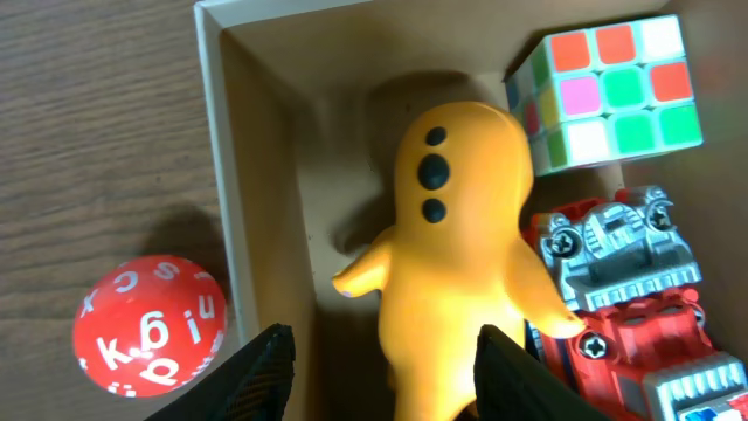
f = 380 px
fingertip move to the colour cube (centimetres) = right: 9.2, up: 4.8, forward: 8.9
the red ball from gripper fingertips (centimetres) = 11.3
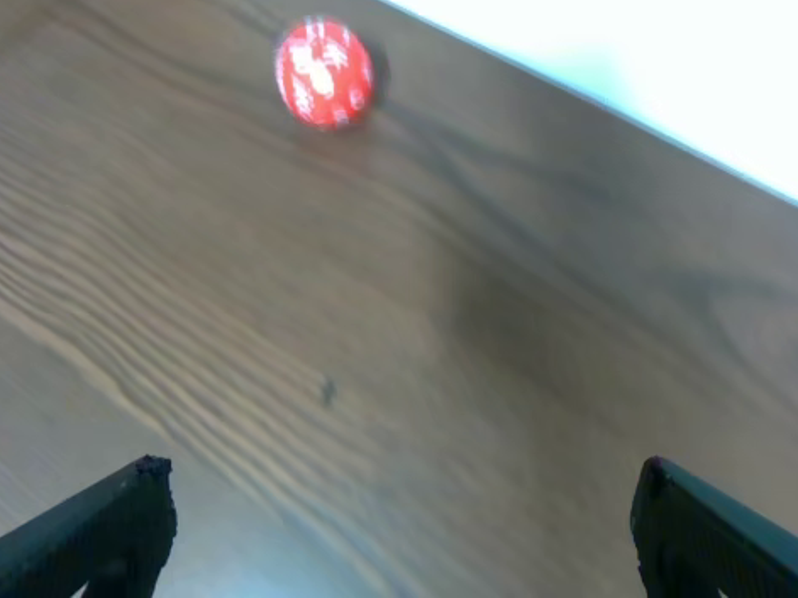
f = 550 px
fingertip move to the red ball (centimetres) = left: 5.0, up: 5.4, forward: 32.6
